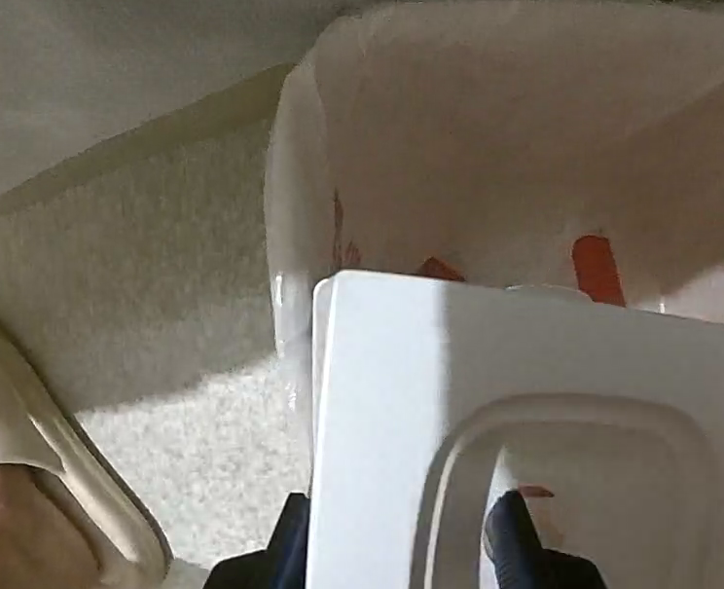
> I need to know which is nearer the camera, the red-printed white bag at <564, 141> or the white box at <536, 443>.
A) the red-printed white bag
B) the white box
B)
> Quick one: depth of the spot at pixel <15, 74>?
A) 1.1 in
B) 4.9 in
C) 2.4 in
B)
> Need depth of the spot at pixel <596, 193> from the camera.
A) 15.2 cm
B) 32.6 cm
B)
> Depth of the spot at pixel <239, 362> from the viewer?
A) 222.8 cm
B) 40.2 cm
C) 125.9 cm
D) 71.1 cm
B)
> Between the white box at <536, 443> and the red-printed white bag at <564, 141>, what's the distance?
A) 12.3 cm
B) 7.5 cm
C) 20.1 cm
C)
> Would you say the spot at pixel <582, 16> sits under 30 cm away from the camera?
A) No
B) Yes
B)
